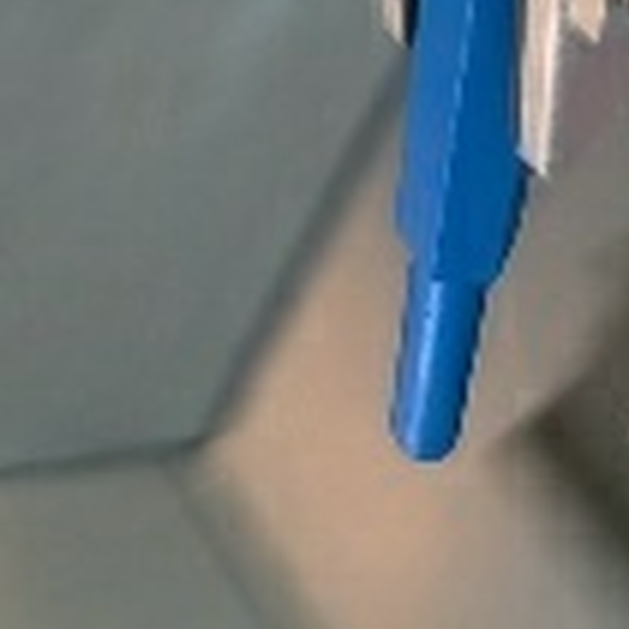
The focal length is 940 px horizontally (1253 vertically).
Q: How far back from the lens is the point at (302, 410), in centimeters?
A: 51.5 cm
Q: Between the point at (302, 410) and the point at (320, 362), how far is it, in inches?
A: 0.9 in
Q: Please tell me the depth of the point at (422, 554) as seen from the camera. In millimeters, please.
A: 466 mm
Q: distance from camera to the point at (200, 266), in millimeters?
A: 515 mm
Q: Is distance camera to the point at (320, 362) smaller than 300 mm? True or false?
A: False
